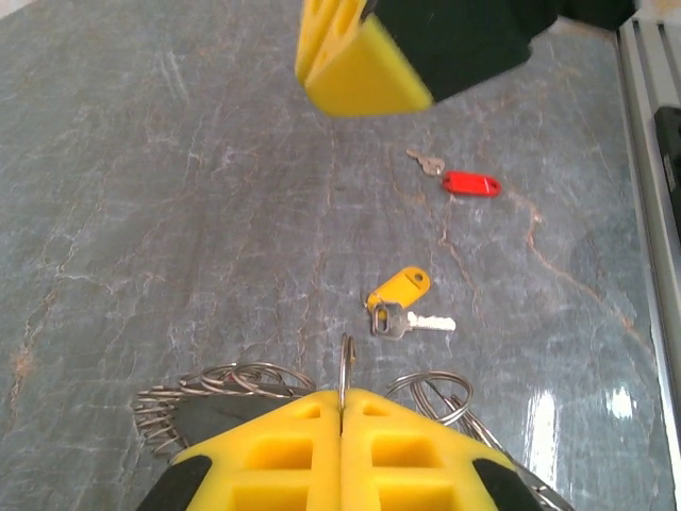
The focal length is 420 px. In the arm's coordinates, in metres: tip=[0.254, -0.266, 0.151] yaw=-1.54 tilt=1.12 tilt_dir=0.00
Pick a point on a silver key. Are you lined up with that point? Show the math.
Silver key: at (394, 322)
Where the gripper would land, going straight down: (329, 506)
Offset right in the picture: about 0.040 m
Offset up in the picture: about 0.102 m
Picture right, in the arm's axes = (cos(yaw), sin(yaw)) = (cos(-1.54), sin(-1.54)) = (0.031, -1.000)
Picture up, in the arm's axes = (-sin(yaw), cos(yaw)) = (1.000, 0.031)
Move = offset right * picture right + offset up * picture up = 0.040 * (0.031, -1.000) + 0.102 * (1.000, 0.031) = (0.103, -0.037) m
Target = tip + move = (0.254, -0.266) + (0.103, -0.037) = (0.357, -0.303) m
Distance to move = sqrt(0.103^2 + (-0.037)^2) = 0.109 m
Lined up (within 0.02 m)? 0.109 >= 0.02, so no
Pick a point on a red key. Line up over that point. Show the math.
Red key: at (464, 183)
Where the gripper would land, going straight down: (329, 506)
Offset right in the picture: about 0.106 m
Offset up in the picture: about 0.224 m
Picture right, in the arm's axes = (cos(yaw), sin(yaw)) = (cos(-1.54), sin(-1.54)) = (0.031, -1.000)
Picture up, in the arm's axes = (-sin(yaw), cos(yaw)) = (1.000, 0.031)
Move = offset right * picture right + offset up * picture up = 0.106 * (0.031, -1.000) + 0.224 * (1.000, 0.031) = (0.227, -0.099) m
Target = tip + move = (0.254, -0.266) + (0.227, -0.099) = (0.481, -0.365) m
Distance to move = sqrt(0.227^2 + (-0.099)^2) = 0.248 m
Lined up before the move (within 0.02 m)? 0.248 >= 0.02, so no
